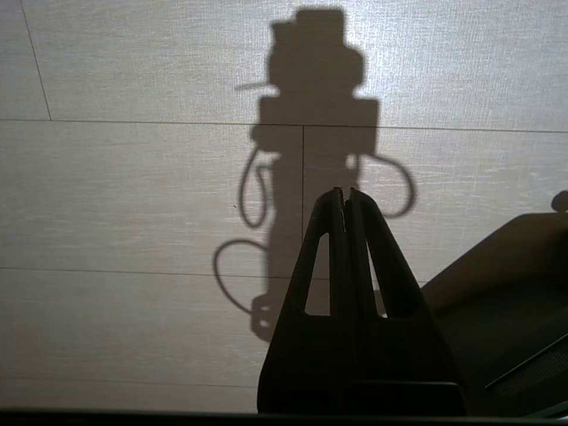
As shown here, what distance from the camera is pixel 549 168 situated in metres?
0.427

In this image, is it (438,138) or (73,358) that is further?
(73,358)

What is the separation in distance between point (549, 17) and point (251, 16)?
11.95 inches

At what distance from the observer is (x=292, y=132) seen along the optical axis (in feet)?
1.448

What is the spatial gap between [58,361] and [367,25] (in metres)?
0.645

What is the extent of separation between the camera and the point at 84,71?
1.445 feet

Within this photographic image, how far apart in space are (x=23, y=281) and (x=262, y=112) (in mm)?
419

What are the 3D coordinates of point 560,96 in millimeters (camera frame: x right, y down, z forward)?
(301, -128, 397)

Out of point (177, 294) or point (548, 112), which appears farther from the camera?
point (177, 294)

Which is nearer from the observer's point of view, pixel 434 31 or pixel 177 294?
pixel 434 31

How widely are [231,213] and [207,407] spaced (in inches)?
13.36

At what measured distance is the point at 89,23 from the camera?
0.421m

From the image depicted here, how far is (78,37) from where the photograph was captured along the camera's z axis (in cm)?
42.8

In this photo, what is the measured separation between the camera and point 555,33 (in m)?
0.376

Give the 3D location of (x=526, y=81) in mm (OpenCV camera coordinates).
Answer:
(262, -142, 396)

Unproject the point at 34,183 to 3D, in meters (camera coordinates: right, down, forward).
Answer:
(-0.311, -0.036, 0.502)

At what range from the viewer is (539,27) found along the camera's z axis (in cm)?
37.6

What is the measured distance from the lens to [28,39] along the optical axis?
436 millimetres

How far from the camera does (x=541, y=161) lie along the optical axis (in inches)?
16.74

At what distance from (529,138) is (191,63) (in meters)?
0.386

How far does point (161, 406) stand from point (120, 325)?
16.3 centimetres
